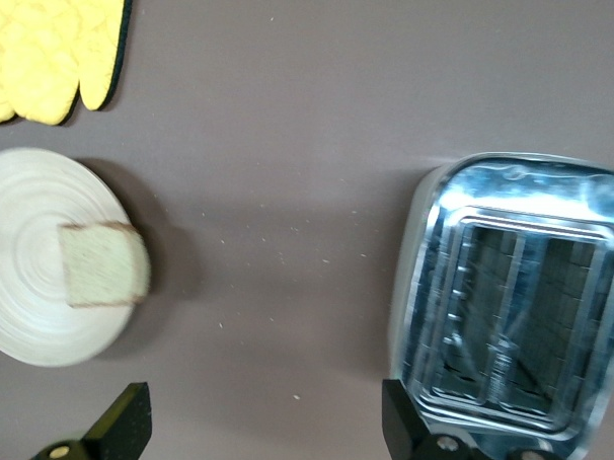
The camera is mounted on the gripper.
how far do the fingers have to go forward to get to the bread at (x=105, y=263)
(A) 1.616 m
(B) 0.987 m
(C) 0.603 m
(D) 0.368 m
(D)

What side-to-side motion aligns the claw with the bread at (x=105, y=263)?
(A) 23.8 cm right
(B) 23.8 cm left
(B)

